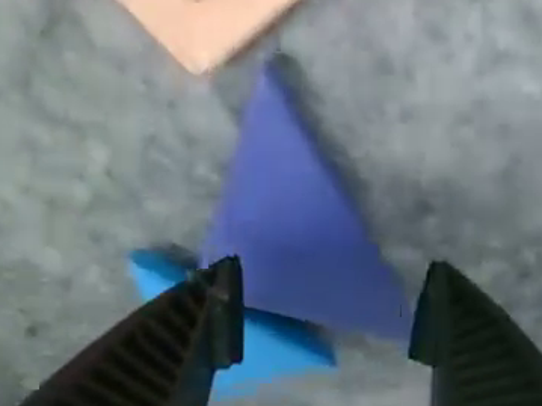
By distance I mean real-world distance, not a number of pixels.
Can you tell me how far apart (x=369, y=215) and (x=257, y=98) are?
3.5cm

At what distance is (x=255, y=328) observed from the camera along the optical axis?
0.141 metres

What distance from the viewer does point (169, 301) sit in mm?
115

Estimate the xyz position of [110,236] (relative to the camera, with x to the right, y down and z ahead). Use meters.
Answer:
(-0.033, 0.007, 0.142)

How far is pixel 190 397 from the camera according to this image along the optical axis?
104 mm

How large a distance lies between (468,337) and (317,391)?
0.060 meters

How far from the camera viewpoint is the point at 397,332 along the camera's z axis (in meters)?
0.145

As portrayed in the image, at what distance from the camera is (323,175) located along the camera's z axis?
0.127 meters

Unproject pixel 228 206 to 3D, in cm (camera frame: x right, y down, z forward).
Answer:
(-0.8, 0.1, 13.2)

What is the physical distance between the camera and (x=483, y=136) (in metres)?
0.129

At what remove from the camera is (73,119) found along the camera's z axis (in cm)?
13.1

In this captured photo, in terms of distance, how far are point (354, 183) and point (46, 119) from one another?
6.1 cm

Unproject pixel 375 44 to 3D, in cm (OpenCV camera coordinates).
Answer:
(1.9, -2.9, 12.1)

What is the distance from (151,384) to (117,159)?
0.052 metres

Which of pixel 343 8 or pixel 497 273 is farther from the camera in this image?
pixel 497 273

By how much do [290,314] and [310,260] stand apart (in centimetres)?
1.4

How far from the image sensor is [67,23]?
0.122 meters

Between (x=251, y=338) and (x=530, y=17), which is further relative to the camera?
(x=251, y=338)

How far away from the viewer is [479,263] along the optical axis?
14.1 cm

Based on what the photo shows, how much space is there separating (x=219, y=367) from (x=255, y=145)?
4.0 centimetres
